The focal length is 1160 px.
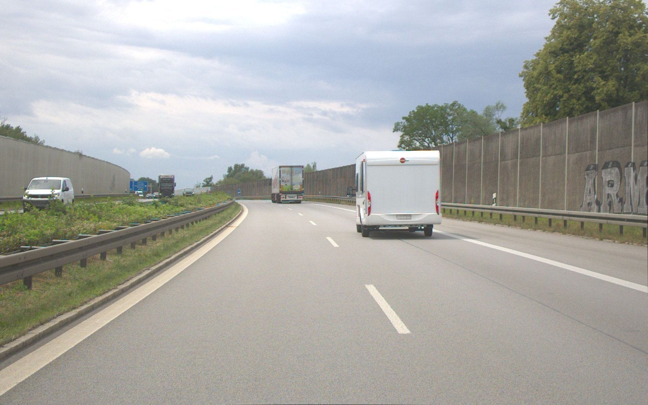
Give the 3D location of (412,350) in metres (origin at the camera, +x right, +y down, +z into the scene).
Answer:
(0.85, 1.42, 10.87)

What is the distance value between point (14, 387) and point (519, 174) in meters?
48.0

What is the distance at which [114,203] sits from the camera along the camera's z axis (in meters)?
26.6

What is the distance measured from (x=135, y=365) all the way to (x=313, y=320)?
12.3ft

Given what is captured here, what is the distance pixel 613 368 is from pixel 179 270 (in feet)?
42.0

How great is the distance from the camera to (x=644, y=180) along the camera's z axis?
3740 cm

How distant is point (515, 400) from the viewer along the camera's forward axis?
8196mm

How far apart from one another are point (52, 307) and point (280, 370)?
14.5ft

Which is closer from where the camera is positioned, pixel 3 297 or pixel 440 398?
pixel 440 398

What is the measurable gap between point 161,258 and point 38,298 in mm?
8354

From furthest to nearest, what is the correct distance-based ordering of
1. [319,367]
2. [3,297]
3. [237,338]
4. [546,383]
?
[3,297]
[237,338]
[319,367]
[546,383]

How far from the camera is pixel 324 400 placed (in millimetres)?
8286

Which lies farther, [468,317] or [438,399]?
[468,317]

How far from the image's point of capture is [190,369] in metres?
9.77

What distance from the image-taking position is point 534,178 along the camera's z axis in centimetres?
5234

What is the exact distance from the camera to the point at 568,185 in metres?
46.7

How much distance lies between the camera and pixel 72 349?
36.1ft

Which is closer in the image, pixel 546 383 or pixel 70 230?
pixel 546 383

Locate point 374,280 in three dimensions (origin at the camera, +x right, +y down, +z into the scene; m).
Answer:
(0.86, 1.33, 19.01)

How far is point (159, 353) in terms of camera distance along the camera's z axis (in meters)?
10.8

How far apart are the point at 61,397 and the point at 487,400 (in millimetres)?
3099

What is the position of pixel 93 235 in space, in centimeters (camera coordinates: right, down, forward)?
(-378, 61, 1918)

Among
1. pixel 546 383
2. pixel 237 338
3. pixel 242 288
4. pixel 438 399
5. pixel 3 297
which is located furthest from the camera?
pixel 242 288
